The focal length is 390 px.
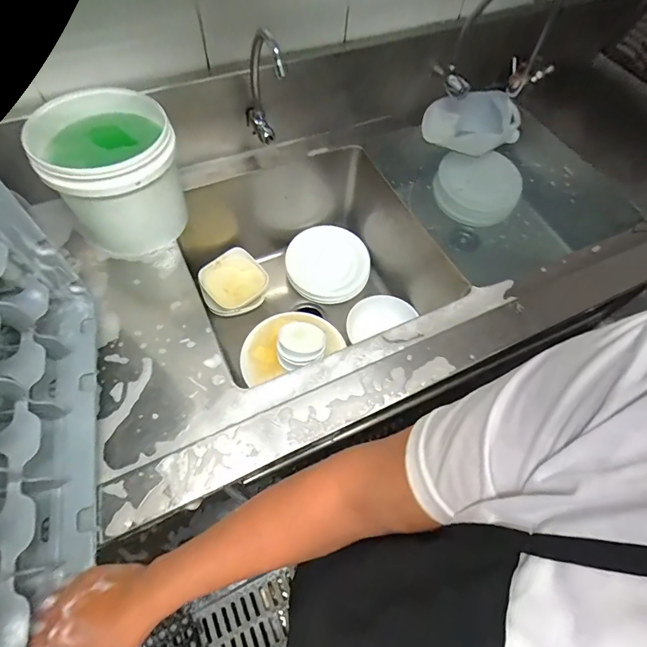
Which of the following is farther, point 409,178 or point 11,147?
point 409,178

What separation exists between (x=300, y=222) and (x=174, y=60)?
489mm

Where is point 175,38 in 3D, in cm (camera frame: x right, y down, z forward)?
(-29.3, -56.3, 77.8)

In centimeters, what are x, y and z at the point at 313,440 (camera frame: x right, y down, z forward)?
(-1.5, 17.4, 58.8)

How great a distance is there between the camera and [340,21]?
2.680 feet

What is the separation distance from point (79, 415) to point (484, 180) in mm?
1105

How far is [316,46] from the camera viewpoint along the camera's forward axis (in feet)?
3.016

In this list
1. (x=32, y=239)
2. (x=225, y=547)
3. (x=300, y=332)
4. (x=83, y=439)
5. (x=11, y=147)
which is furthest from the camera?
(x=300, y=332)

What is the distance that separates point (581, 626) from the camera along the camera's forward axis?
0.164m

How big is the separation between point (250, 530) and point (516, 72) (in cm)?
127.7

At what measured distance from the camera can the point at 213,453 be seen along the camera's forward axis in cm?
56.9

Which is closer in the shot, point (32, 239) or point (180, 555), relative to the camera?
point (180, 555)

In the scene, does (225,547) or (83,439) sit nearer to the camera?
(225,547)

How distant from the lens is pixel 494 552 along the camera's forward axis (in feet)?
0.701

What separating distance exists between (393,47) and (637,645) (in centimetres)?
103.1

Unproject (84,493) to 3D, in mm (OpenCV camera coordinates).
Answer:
(-321, 228, 528)

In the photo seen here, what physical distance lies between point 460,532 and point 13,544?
0.447 meters

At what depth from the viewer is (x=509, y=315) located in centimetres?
72.5

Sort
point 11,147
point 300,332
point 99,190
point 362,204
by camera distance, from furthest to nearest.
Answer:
point 362,204 → point 300,332 → point 11,147 → point 99,190

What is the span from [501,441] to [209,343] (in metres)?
0.536

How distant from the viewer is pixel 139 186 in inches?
24.84

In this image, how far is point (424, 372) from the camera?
658 mm

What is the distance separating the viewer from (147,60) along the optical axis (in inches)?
32.84
